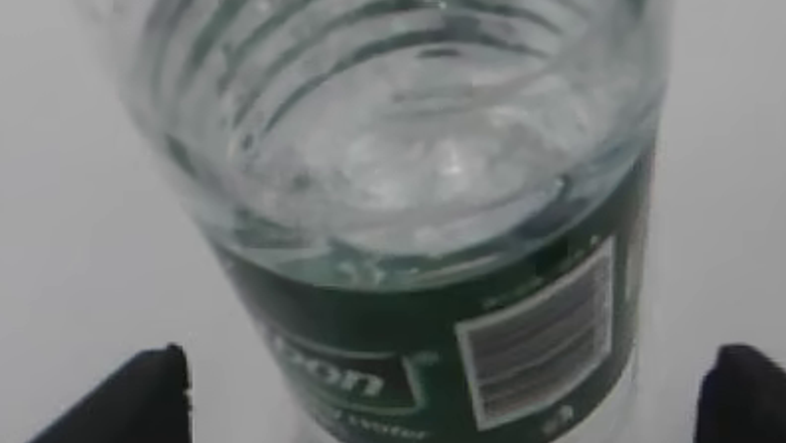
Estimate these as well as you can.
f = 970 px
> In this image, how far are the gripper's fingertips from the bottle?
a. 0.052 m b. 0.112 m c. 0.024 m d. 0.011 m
b
